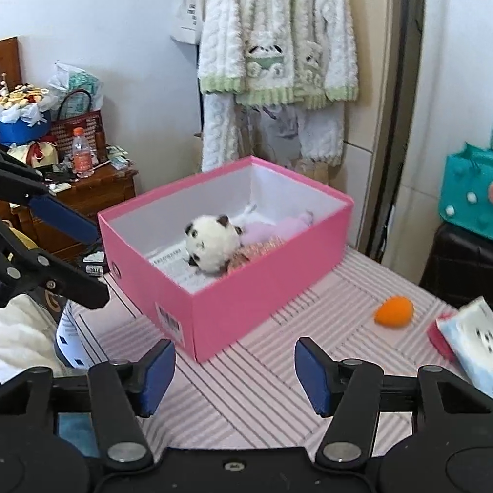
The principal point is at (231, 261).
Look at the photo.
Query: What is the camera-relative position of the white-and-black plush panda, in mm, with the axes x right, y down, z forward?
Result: [-28, -38, 479]
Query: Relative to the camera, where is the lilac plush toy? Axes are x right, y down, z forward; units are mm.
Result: [29, -51, 533]
